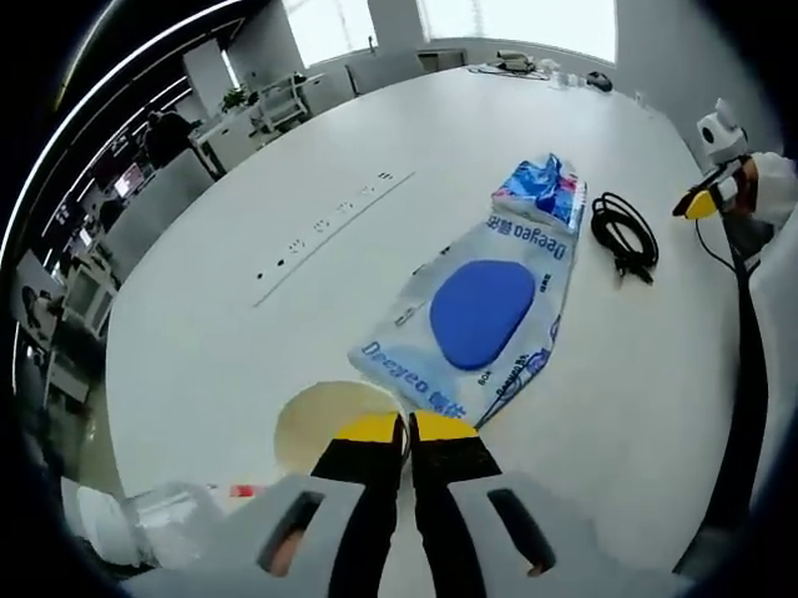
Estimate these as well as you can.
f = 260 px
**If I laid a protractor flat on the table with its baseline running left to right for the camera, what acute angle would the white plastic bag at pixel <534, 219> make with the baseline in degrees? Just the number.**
56

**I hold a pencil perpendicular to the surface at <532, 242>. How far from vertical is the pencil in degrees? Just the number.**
35

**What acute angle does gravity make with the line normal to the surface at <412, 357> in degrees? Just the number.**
15

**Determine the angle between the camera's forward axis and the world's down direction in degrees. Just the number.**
35

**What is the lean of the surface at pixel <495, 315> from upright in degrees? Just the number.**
87

